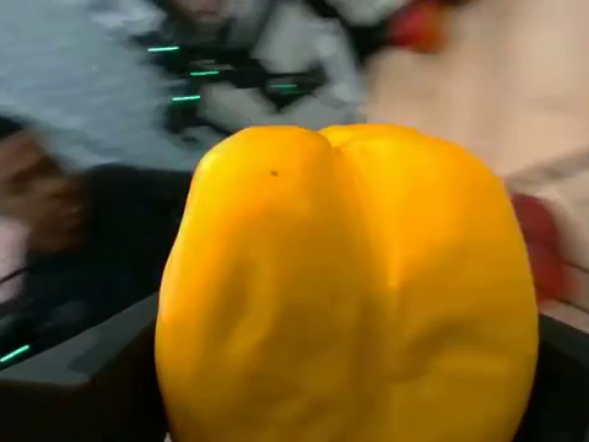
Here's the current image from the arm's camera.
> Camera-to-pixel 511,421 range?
2.6 in.
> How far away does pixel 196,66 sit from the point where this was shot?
29.9 in.
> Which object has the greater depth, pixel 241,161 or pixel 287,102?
Pixel 287,102.
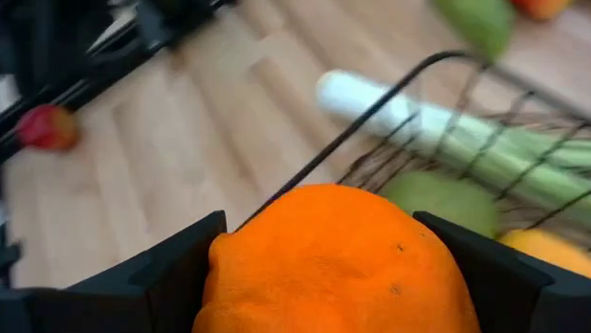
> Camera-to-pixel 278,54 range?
15.6 in.
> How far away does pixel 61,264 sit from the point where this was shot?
14.6 in.
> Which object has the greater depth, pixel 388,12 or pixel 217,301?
Pixel 388,12.
